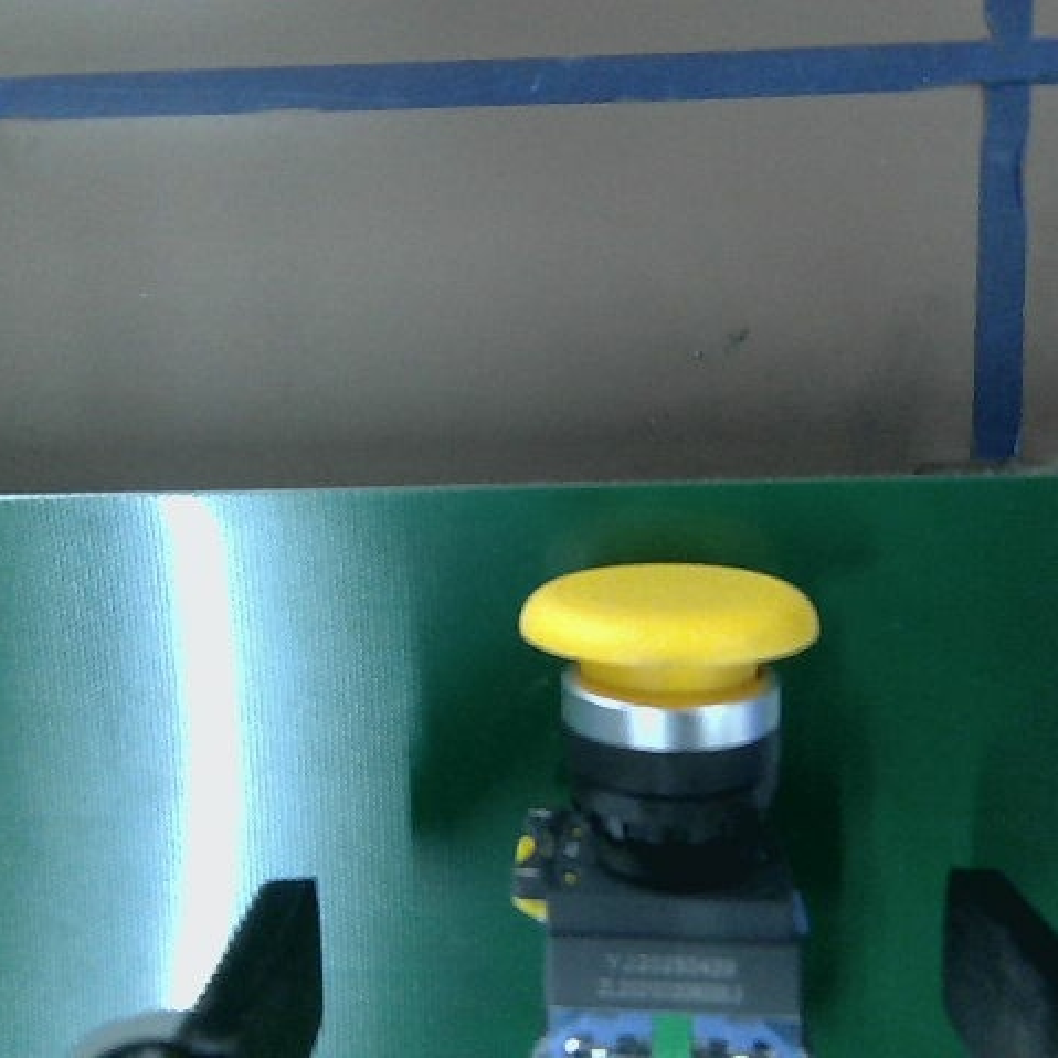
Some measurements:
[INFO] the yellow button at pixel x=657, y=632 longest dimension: 4.3 centimetres.
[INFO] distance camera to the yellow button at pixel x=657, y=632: 14.0 centimetres.
